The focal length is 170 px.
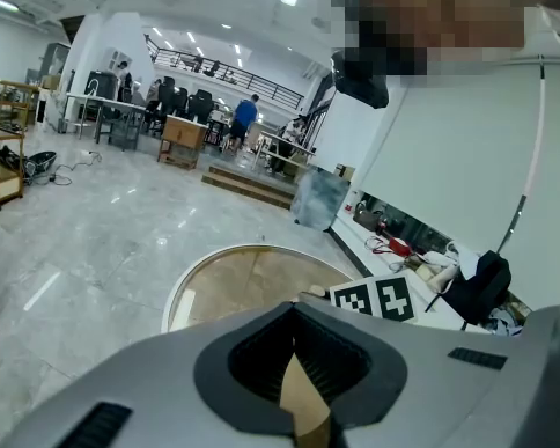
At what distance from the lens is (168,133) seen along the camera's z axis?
7.297 feet

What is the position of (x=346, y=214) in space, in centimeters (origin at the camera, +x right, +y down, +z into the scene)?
(86.1, -11.8, 217.6)

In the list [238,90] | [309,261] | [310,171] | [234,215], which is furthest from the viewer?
[238,90]

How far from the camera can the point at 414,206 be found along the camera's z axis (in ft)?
4.700

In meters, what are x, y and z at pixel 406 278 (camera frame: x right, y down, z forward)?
(0.157, 0.070, 0.185)

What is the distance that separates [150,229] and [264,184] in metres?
2.045

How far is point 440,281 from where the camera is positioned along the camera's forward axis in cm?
86.5

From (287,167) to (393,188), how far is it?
2.538 m

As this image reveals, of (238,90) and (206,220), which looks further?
(238,90)

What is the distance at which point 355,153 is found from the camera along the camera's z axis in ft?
7.419

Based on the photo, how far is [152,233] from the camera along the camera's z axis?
1.037 meters

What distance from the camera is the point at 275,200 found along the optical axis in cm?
266.3

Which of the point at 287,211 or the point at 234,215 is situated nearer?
the point at 234,215

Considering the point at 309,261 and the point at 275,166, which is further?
the point at 275,166

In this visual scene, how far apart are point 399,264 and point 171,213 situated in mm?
1911

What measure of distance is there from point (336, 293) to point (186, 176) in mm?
2636

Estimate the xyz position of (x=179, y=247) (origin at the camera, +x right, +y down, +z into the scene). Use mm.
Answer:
(-644, 151, 1050)

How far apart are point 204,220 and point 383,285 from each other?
4.936ft

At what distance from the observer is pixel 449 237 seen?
1.074 metres

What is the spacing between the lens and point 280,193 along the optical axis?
2.955 m

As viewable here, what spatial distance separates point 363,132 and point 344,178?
0.801m

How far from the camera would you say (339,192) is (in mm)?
2196

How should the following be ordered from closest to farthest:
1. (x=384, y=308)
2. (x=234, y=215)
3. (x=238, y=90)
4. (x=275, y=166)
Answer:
1. (x=384, y=308)
2. (x=234, y=215)
3. (x=275, y=166)
4. (x=238, y=90)
